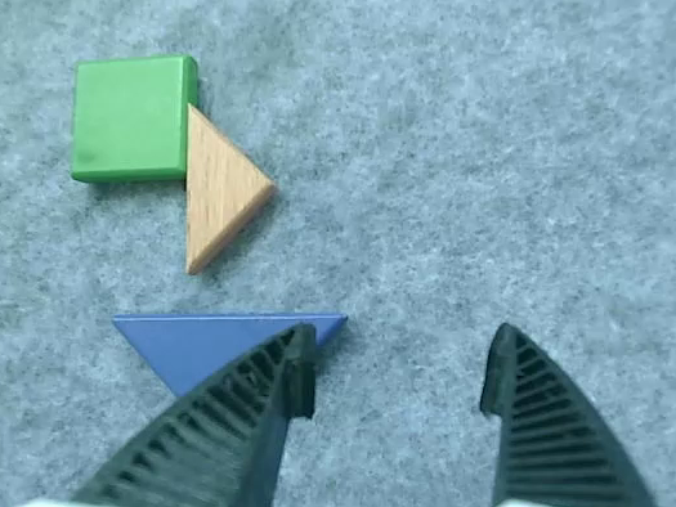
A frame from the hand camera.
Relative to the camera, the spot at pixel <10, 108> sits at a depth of 7.3 inches.
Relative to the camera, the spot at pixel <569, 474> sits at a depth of 3.2 inches.
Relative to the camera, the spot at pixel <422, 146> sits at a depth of 6.3 inches.
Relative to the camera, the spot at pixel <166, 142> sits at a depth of 6.5 inches.
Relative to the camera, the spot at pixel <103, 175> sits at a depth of 6.6 inches.
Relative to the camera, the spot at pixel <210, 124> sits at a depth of 6.4 inches.
